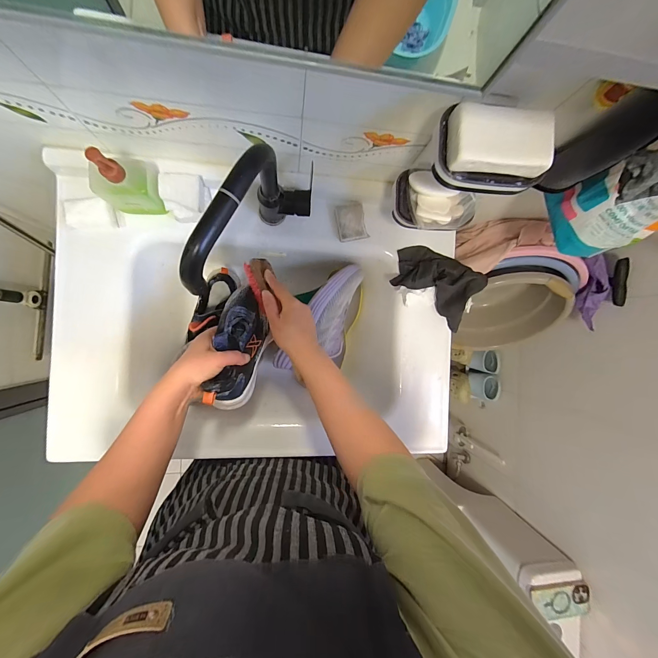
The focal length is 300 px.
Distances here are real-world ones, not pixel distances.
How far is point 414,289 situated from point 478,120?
0.284 meters

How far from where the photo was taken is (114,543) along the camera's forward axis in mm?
301

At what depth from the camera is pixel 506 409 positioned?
110.0cm

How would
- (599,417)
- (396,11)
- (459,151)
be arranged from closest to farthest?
(459,151), (396,11), (599,417)

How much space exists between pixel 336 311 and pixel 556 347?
743mm

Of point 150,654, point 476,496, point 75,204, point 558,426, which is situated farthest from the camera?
point 476,496

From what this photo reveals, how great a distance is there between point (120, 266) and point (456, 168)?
0.544 metres

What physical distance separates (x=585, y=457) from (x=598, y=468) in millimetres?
38

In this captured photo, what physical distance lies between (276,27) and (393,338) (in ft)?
1.944

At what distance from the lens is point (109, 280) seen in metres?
0.520

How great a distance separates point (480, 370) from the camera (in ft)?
3.850

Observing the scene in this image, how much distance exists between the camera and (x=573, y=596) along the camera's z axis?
77.4cm

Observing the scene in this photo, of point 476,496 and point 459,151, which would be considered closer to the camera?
point 459,151

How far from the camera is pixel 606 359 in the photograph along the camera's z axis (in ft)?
2.526

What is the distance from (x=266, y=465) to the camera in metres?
0.501

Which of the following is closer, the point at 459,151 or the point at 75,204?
the point at 459,151

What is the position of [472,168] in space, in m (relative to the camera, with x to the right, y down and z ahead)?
(0.157, -0.175, 0.327)

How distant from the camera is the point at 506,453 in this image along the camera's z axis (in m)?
1.092

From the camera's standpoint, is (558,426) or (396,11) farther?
(558,426)

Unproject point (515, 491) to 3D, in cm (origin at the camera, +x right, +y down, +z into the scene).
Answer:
(65.0, 56.7, 104.1)

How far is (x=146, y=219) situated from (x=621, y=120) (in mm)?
671

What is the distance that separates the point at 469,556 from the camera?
9.18 inches

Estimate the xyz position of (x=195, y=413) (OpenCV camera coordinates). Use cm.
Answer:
(-24.2, 15.4, 54.2)
